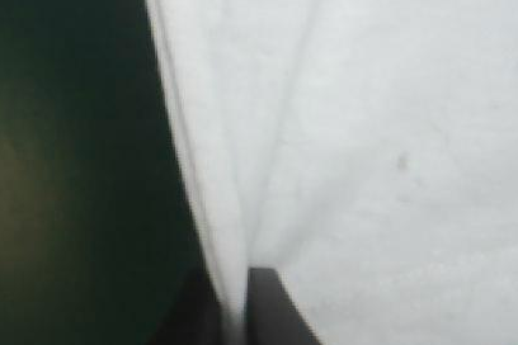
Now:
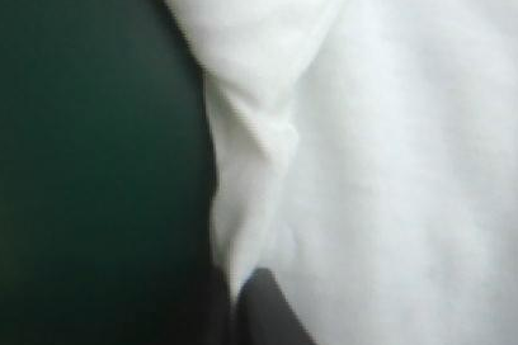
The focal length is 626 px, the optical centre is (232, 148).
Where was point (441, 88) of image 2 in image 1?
out of view
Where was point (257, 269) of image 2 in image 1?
moved
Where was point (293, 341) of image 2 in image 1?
on the gripper
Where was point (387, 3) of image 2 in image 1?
out of view
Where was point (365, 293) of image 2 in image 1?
out of view
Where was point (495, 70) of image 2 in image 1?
out of view
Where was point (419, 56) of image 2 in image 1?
out of view
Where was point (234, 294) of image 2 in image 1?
on the gripper
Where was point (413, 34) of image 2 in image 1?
out of view
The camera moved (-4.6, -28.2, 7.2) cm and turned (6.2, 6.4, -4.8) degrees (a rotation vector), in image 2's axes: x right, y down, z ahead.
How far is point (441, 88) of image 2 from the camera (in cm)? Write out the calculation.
Match in image 1: out of view, so can't triangulate
Estimated depth: about 12.8 cm
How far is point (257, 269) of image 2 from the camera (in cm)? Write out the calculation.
Match in image 1: it moved, so can't triangulate
Estimated depth: about 11.5 cm
